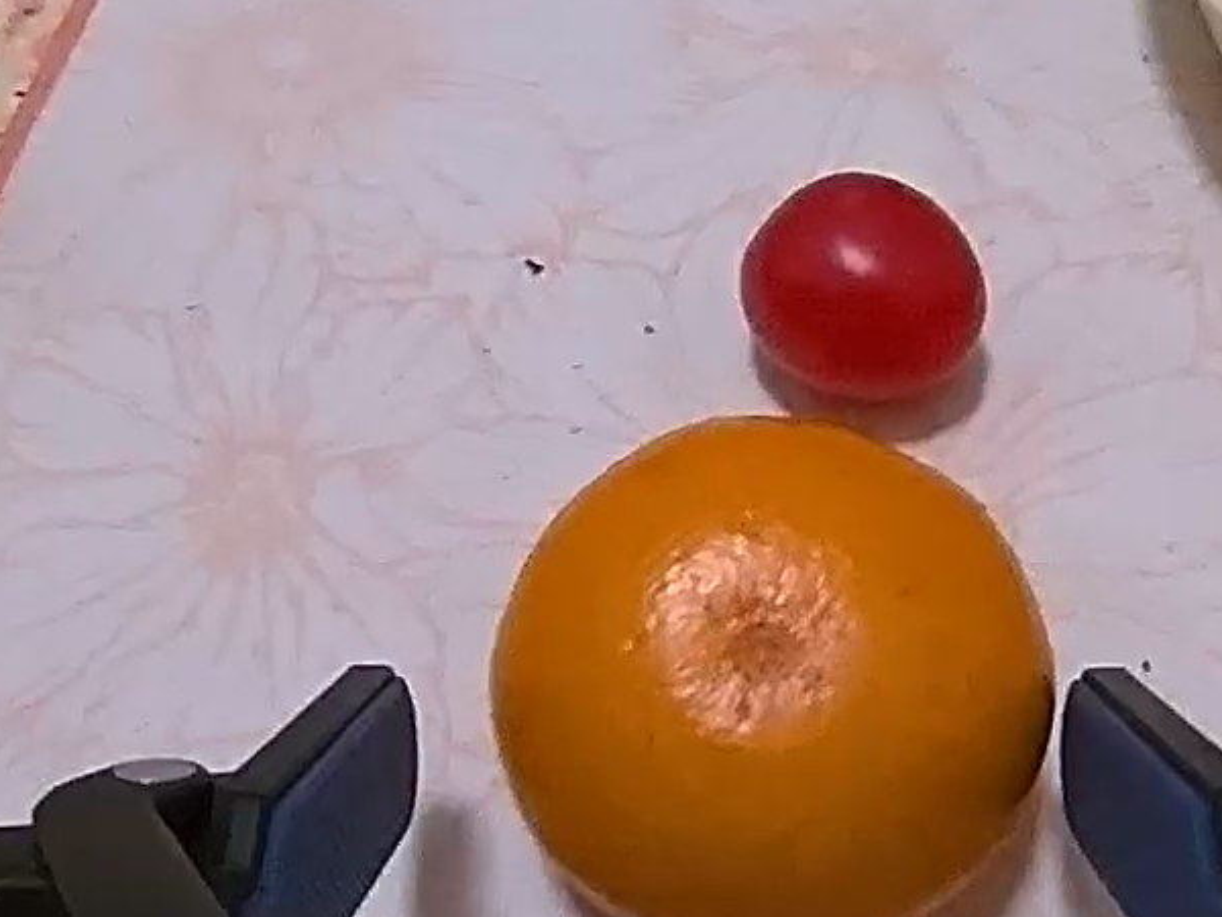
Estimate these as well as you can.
| the small red fruit at (858, 274) depth value (mm) | 202 |
| the small red fruit at (858, 274) width (mm) | 33 |
